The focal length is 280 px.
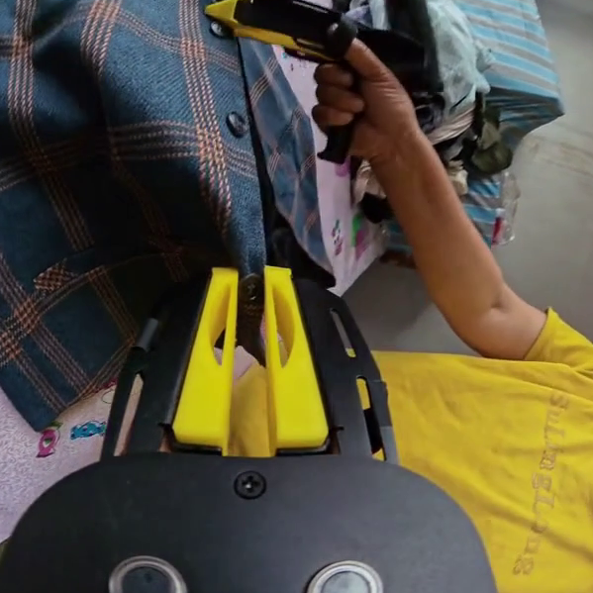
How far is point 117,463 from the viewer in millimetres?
45

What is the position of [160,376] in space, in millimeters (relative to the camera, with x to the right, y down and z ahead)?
(-37, 23, 71)

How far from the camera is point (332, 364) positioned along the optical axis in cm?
8.5

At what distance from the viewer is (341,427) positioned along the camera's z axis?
6.9 cm

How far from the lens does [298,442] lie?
6.5 cm

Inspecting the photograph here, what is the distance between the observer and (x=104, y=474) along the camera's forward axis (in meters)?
0.04

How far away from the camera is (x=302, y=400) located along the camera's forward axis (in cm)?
7.4

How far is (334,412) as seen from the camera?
7.2 cm

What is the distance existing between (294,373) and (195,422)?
1.21 inches

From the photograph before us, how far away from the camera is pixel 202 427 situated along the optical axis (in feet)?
0.21

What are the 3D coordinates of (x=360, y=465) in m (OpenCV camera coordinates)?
(0.015, 0.037, 0.056)

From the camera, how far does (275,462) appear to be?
5.4 centimetres

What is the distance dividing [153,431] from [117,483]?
18mm

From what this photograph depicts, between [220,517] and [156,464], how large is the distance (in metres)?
0.02

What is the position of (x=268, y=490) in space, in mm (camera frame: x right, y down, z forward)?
(-4, 39, 49)

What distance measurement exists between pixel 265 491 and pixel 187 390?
0.04 meters
